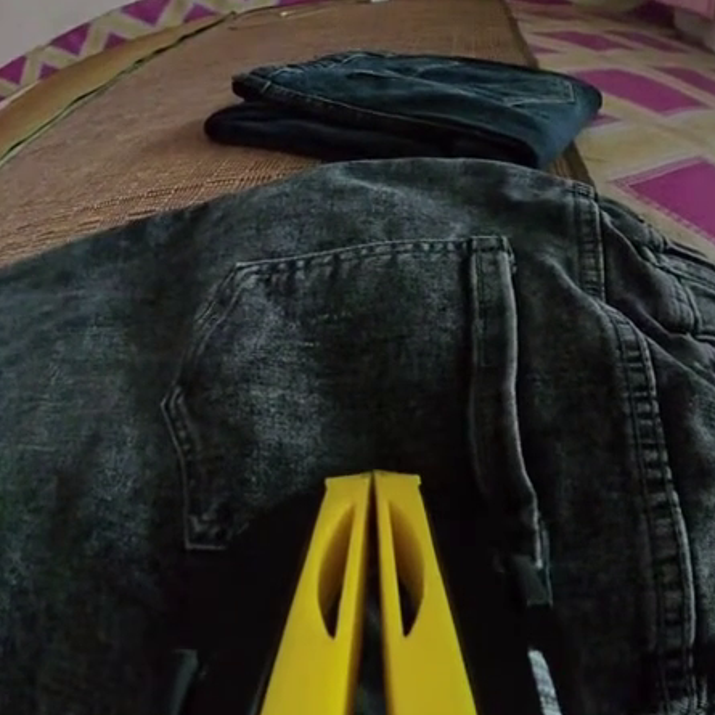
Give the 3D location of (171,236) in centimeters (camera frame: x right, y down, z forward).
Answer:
(-15.1, -10.4, 36.2)

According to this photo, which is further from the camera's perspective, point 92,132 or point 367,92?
point 92,132

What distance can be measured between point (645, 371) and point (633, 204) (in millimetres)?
291

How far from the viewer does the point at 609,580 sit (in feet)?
0.460

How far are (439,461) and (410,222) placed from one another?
149 millimetres

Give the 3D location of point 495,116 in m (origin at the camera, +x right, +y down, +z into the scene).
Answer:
(0.117, -0.221, 0.381)

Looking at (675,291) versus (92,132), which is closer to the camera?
(675,291)

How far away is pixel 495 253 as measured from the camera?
0.777 feet

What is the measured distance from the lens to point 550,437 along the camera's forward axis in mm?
182

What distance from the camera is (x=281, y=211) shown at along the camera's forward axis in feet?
1.012

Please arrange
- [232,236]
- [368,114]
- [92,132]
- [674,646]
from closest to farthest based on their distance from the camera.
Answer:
[674,646] → [232,236] → [368,114] → [92,132]

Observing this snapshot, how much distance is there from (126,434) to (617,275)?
0.290 m

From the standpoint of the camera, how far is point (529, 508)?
0.166m

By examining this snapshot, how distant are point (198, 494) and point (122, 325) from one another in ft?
0.555

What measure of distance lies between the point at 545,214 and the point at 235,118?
43.2 cm

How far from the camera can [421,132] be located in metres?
0.403

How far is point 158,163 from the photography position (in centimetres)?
56.2

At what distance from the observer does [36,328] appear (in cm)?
33.8

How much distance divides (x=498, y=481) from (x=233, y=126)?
52.8 centimetres

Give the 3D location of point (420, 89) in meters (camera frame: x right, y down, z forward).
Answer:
(0.059, -0.277, 0.435)

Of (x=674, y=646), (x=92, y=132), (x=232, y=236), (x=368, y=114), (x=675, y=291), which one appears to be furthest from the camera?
(x=92, y=132)

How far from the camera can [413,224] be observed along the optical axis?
10.63 inches
